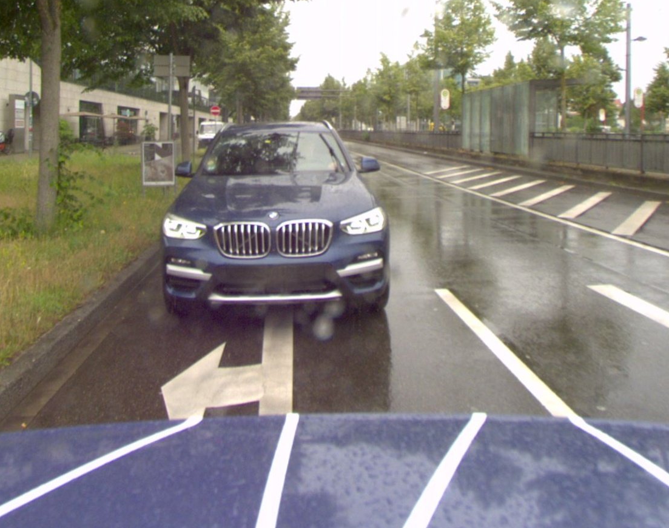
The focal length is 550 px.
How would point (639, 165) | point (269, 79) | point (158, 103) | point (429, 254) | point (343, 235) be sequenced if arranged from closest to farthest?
point (343, 235)
point (429, 254)
point (639, 165)
point (269, 79)
point (158, 103)

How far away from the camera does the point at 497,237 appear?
8671mm

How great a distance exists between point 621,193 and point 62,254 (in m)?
11.6

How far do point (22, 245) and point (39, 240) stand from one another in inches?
8.6

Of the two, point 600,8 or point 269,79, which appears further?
point 269,79

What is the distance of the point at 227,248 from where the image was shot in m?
3.88

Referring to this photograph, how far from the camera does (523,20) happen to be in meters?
15.8

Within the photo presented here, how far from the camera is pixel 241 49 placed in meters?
31.4

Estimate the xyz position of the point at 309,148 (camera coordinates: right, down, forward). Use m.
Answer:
(-0.28, -1.20, 5.66)

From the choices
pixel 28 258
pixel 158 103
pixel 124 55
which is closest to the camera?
pixel 28 258

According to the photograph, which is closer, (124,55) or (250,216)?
(250,216)

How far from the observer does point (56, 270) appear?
18.5 ft

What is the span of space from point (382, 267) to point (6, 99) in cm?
3251

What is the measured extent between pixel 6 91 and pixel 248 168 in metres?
29.7

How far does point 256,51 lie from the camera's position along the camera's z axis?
32.9m

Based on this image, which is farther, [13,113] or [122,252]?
[13,113]

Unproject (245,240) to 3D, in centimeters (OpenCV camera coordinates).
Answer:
(-65, -17, 399)

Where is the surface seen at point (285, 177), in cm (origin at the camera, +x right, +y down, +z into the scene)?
(-58, -99, 625)

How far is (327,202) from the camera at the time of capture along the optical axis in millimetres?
4865

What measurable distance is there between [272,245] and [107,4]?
19.9 feet

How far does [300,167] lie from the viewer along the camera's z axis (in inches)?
245

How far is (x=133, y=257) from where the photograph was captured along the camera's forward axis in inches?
259

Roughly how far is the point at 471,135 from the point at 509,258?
60.3 ft
